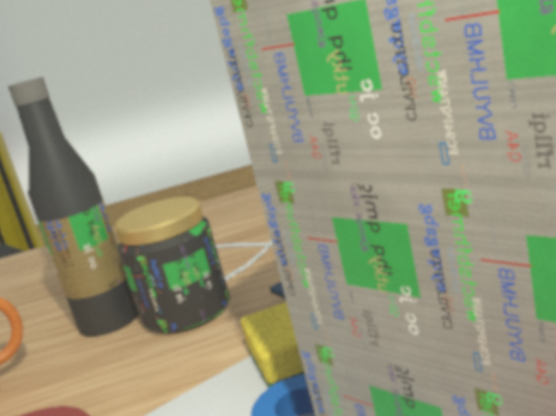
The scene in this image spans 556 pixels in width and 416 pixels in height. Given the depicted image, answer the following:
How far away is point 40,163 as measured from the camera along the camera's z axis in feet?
1.836

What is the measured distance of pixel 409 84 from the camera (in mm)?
239

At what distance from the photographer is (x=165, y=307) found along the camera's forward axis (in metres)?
0.556

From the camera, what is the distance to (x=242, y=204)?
0.879m

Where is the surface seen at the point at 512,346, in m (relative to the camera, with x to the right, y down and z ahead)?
(0.088, 0.052, 0.253)

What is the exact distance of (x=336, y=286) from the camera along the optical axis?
308 mm

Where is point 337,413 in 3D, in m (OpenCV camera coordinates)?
(0.031, 0.106, 0.345)

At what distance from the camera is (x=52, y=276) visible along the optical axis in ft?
2.577

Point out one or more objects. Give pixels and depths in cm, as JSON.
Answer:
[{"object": "bottle", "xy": [72, 218], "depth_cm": 56.7}, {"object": "jar", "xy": [171, 266], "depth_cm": 54.5}]

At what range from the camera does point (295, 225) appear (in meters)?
0.311

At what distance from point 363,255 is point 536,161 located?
9.2 centimetres

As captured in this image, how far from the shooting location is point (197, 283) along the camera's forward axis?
21.95 inches
